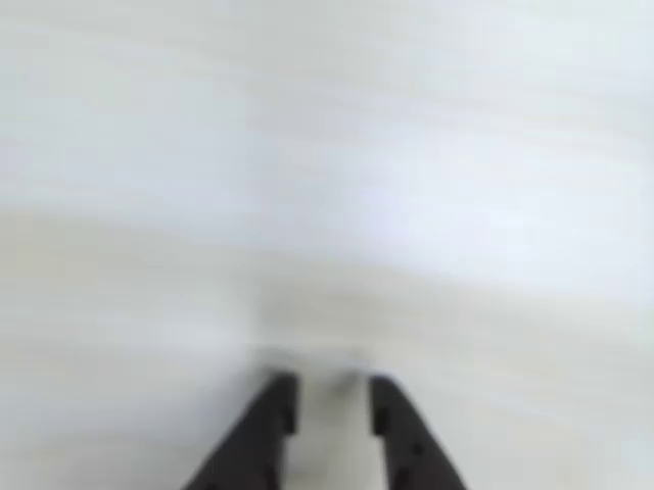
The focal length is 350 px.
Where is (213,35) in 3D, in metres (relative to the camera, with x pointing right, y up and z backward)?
(-0.028, 0.075, -0.115)

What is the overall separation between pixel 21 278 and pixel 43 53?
0.073 metres

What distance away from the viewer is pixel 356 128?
0.118 meters

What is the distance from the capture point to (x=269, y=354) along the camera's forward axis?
0.119 meters

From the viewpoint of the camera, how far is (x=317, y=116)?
0.117m

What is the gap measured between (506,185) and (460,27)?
5.5 centimetres

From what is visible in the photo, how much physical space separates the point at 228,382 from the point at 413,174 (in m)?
0.094

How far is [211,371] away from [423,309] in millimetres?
75

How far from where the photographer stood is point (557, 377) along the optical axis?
0.407 ft

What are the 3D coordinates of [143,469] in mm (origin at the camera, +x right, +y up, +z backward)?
(-52, -67, -119)

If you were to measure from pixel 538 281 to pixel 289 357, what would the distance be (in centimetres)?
8.9

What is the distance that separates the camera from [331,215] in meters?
0.119

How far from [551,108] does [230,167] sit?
0.111 m

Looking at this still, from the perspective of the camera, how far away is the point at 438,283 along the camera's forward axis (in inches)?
4.78

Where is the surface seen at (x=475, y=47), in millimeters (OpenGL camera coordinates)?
(59, 74, -119)

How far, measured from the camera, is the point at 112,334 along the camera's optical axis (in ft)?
0.384

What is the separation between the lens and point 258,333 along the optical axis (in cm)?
11.9

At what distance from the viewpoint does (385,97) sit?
0.118 m
